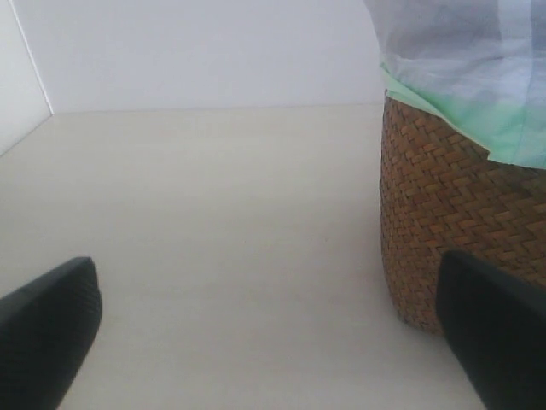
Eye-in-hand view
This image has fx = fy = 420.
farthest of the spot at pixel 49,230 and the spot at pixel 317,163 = spot at pixel 317,163
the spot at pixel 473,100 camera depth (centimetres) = 19
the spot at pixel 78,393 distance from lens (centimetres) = 29
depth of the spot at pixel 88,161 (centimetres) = 57
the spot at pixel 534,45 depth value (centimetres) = 18
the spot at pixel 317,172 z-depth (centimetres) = 51
